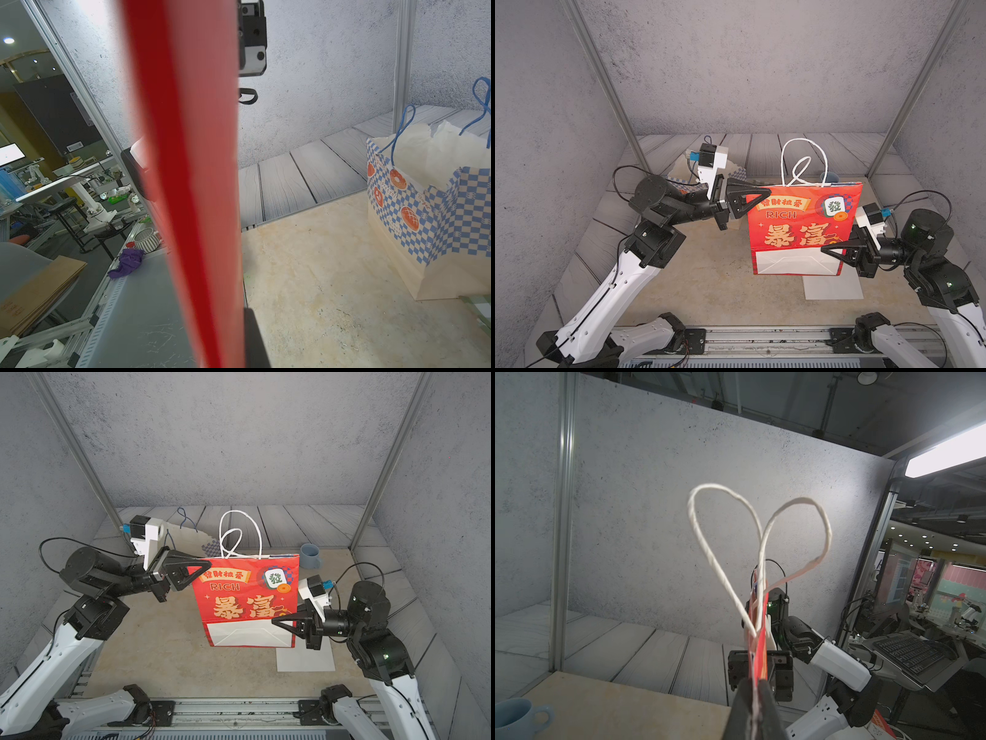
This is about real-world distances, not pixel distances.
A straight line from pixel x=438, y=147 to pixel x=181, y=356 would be 77.6 cm long.
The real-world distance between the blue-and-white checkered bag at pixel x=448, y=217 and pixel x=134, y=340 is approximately 77.8 cm.
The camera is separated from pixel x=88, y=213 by 114.4 cm.
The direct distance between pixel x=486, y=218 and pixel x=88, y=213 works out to 152.2 cm.
